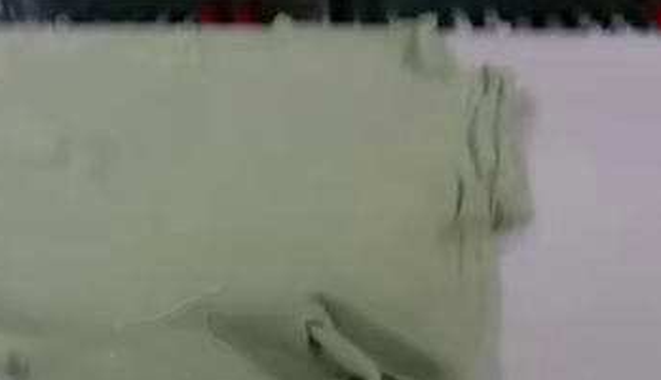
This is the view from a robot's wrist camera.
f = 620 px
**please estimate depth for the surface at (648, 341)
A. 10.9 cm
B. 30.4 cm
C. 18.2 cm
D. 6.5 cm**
B

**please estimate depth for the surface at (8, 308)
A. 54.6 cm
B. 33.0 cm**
B

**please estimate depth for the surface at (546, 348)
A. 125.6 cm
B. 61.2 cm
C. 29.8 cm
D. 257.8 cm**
C

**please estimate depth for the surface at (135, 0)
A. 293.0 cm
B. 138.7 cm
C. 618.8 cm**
B

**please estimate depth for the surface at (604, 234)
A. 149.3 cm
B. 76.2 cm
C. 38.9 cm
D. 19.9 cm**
C

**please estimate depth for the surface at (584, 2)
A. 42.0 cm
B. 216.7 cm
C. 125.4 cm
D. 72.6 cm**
C

